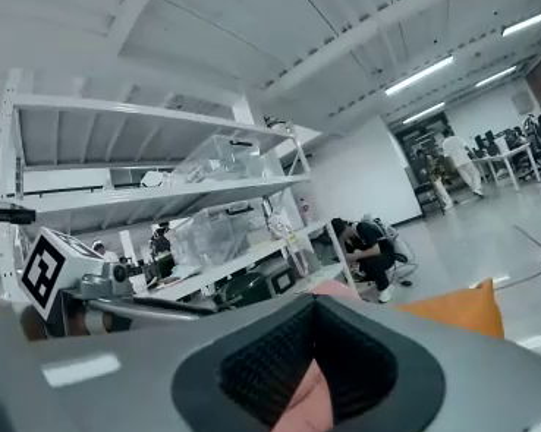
Depth reading at the spot at pixel (277, 51) (meters)?
=> 1.97
From the camera, how far is the spot at pixel (393, 71) (meters)?
=> 2.73
Of the two, the spot at pixel (491, 110) and the spot at pixel (364, 273), which one is farther back?
=> spot at pixel (491, 110)
How far off is the spot at pixel (189, 207) from whoever took this picture (meters)?
=> 1.43
Between the spot at pixel (491, 110) and the spot at pixel (364, 273), what's the distance (meters)?
=> 5.20
Depth estimate for the spot at pixel (509, 299), please. (in meters)
=> 0.96
